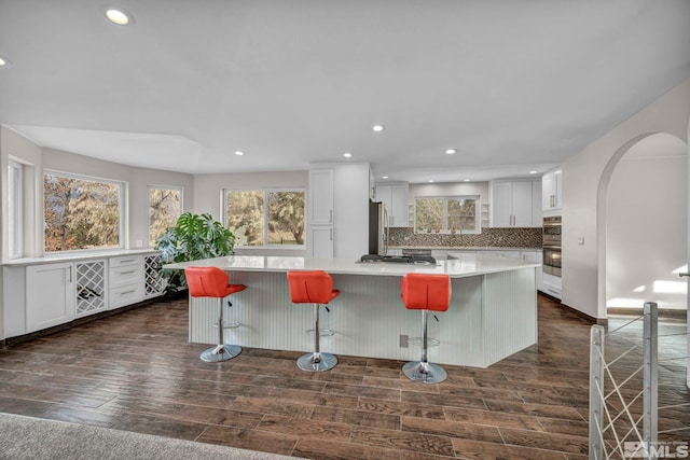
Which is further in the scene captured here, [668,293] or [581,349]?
[668,293]

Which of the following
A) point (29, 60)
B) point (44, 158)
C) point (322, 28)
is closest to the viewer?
point (322, 28)

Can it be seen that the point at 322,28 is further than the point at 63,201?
No

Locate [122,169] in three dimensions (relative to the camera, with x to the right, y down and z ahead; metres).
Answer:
(-3.82, -1.04, 4.89)

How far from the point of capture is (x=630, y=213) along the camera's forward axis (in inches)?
159

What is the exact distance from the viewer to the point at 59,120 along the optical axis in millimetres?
2922

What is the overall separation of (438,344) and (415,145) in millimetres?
2517

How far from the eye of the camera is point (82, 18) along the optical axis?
1.53 meters

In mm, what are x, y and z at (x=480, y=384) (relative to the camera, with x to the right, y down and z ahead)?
(1092, 1244, 2299)

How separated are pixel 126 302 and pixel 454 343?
468cm

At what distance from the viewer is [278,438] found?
1693mm

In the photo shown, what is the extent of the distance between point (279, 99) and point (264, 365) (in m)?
2.40

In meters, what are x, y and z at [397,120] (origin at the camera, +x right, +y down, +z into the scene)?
(0.54, -1.14, 2.95)

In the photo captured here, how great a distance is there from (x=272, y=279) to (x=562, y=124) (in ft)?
11.5

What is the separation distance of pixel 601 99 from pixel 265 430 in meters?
3.73

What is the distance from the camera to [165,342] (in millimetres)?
3135

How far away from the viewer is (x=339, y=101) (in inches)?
100

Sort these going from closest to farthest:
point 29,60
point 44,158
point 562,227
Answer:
point 29,60 < point 44,158 < point 562,227

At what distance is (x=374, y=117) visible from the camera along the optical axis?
2.90m

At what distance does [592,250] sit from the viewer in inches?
149

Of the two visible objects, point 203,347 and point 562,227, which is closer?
point 203,347

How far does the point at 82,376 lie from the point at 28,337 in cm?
155

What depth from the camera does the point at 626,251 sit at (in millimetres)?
4074
